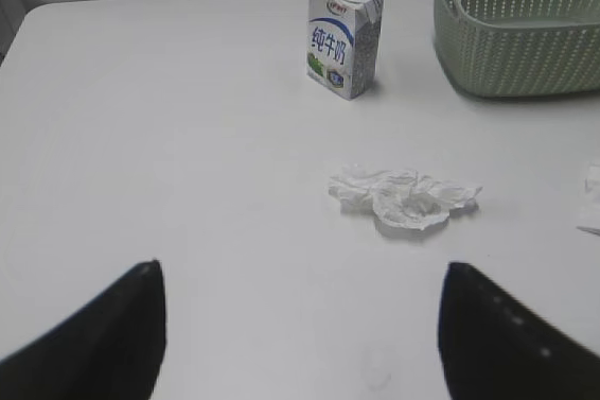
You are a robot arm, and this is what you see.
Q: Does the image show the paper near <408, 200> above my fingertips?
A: Yes.
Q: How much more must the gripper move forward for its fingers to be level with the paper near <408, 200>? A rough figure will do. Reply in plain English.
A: Approximately 29 cm.
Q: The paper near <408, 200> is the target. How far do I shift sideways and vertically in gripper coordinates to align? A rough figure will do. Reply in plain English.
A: It's 9 cm to the right and 10 cm down.
